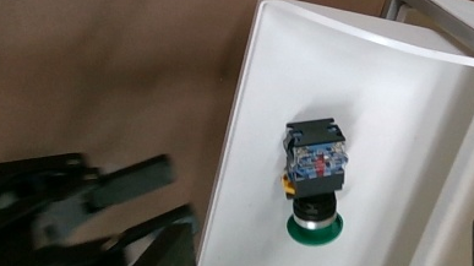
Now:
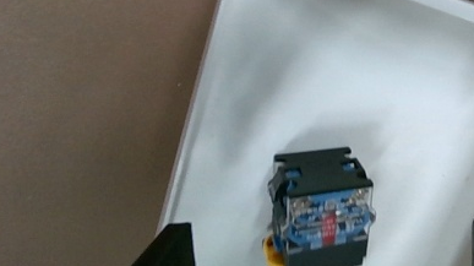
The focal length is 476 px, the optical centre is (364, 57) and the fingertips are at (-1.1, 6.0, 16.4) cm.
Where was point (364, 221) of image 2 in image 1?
[341, 161]
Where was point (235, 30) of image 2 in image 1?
[261, 54]
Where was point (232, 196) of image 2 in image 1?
[261, 150]
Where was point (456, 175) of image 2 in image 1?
[408, 135]
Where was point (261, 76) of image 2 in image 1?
[277, 79]
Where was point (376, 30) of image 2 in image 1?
[348, 48]
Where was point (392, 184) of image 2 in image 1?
[364, 141]
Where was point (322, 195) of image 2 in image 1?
[315, 146]
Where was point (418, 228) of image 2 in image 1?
[384, 171]
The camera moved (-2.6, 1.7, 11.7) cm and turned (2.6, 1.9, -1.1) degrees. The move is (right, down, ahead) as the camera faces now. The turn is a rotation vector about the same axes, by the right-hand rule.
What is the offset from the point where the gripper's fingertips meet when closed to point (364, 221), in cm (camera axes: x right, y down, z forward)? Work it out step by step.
In image 1: (341, 161)
Lens distortion: small
Corrected for the turn = (341, 161) rotated by (-2.6, -1.9, 1.1) degrees = (323, 184)
Shift in x = 323 − 364 = -41 px
Pixels from centre = 323 − 364 = -41 px
Depth = (focal length × move right − pixels from centre × move ahead) ÷ shift = (476 × (-2.6) − (-41) × 11.7) ÷ (-41) = (-1237.6 − (-479.7)) ÷ (-41) = -757.9 ÷ (-41) = 18.5 cm
Right of the camera = (x − centre x) × depth ÷ focal length = (364 − 364) × 18.5 ÷ 476 = 0.0 cm
Down from the camera = (y − centre y) × depth ÷ focal length = (221 − 57) × 18.5 ÷ 476 = 6.4 cm
Offset = (right, down, depth) − fingertips = (0.0, 6.4, 18.5) − (-1.1, 6.0, 16.4) = (1.1, 0.4, 2.1) cm
Is that point where the fingertips would close? no
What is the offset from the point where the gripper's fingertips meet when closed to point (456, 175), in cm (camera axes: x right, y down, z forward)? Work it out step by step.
In image 1: (408, 135)
Lens distortion: small
Corrected for the turn = (408, 135) rotated by (-2.6, -1.9, 1.1) degrees = (391, 158)
Shift in x = 391 − 456 = -65 px
Pixels from centre = 391 − 364 = 27 px
Depth = (focal length × move right − pixels from centre × move ahead) ÷ shift = (476 × (-2.6) − 27 × 11.7) ÷ (-65) = (-1237.6 − 315.9) ÷ (-65) = -1553.5 ÷ (-65) = 23.9 cm
Right of the camera = (x − centre x) × depth ÷ focal length = (456 − 364) × 23.9 ÷ 476 = 4.6 cm
Down from the camera = (y − centre y) × depth ÷ focal length = (175 − 57) × 23.9 ÷ 476 = 5.9 cm
Offset = (right, down, depth) − fingertips = (4.6, 5.9, 23.9) − (-1.1, 6.0, 16.4) = (5.7, -0.1, 7.5) cm
Is that point where the fingertips would close? no
